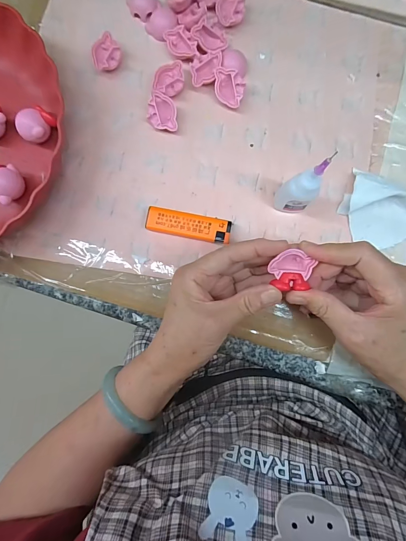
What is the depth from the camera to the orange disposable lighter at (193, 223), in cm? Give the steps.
Opposite edges: (146, 218), (230, 234)
Real span parallel to the image plane ≈ 8.2 cm
Span in the image = √((230 - 146)² + (234 - 218)²) = 86 px
Focal length ≈ 300 px
Distance = focal length × real span / span in the image = 300 × 8.2 / 86 = 28.6 cm
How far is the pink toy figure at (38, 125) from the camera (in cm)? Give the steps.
Opposite edges: (14, 125), (56, 125)
Real span parallel to the image plane ≈ 4.0 cm
Span in the image = 56 - 14 = 42 px
Distance = focal length × real span / span in the image = 300 × 4.0 / 42 = 28.6 cm
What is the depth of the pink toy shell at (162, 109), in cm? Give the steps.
Opposite edges: (159, 92), (159, 130)
Real span parallel to the image plane ≈ 3.7 cm
Span in the image = 130 - 92 = 38 px
Distance = focal length × real span / span in the image = 300 × 3.7 / 38 = 29.2 cm
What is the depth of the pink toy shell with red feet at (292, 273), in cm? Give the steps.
Opposite edges: (268, 263), (318, 263)
Real span parallel to the image plane ≈ 3.9 cm
Span in the image = 318 - 268 = 50 px
Distance = focal length × real span / span in the image = 300 × 3.9 / 50 = 23.4 cm
